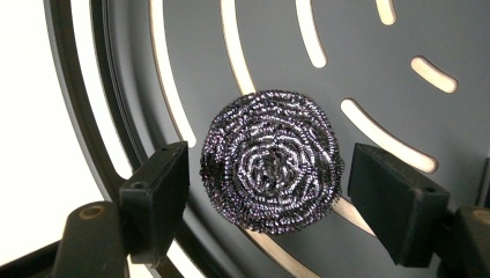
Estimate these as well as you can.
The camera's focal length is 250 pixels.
distance from camera to the steel scourer: 3.7 inches.
the steel scourer grip opening: 2.1 inches.
